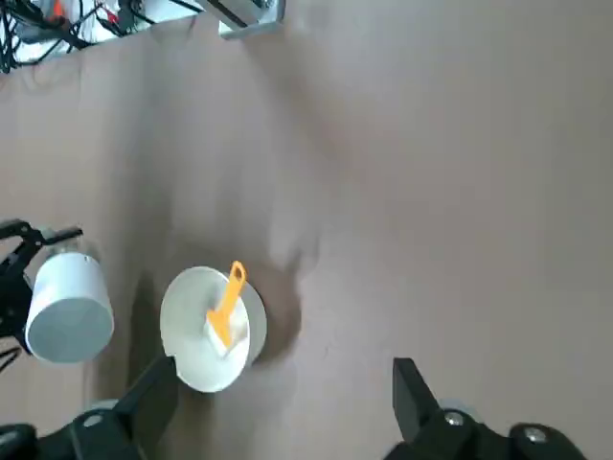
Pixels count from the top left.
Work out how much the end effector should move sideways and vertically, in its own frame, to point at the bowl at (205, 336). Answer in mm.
It's 105 millimetres left and 90 millimetres down in the gripper's frame.
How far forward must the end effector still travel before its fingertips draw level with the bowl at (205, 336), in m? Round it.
Around 0.24 metres to go.
